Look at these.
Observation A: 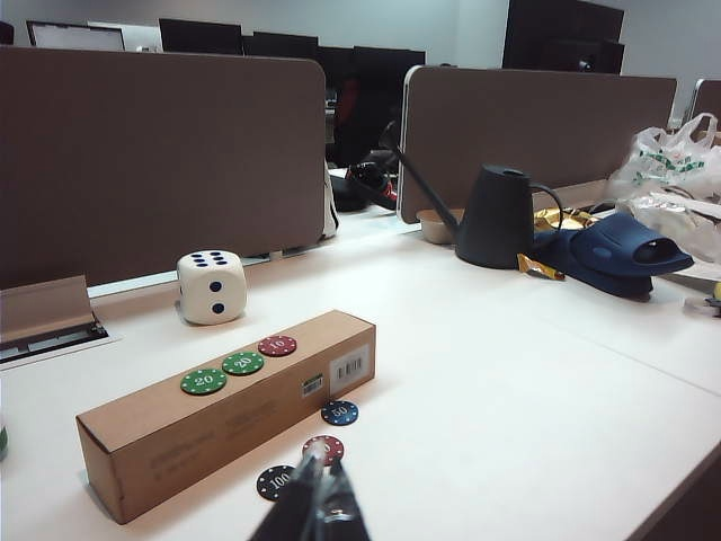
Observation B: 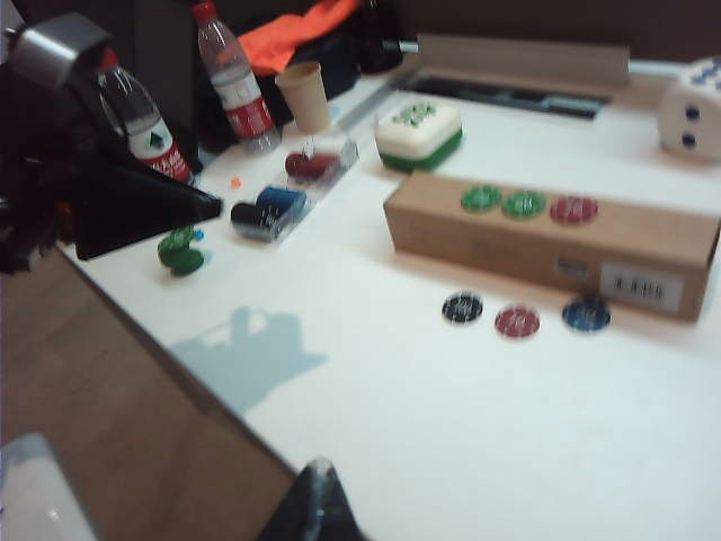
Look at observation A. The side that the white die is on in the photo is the left.
